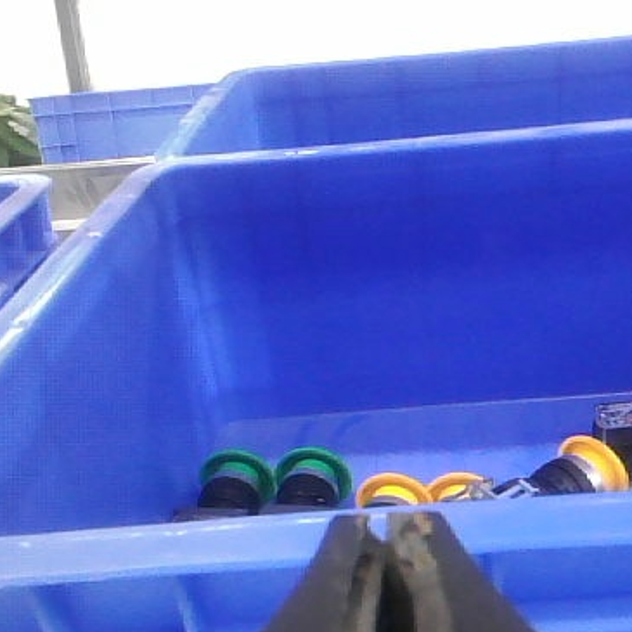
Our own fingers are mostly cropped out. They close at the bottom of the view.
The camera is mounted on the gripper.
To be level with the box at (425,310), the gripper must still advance 14.0 inches.
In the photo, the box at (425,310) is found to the right of the gripper.
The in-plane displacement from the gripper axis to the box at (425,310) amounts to 1.1 inches right and 2.2 inches down.
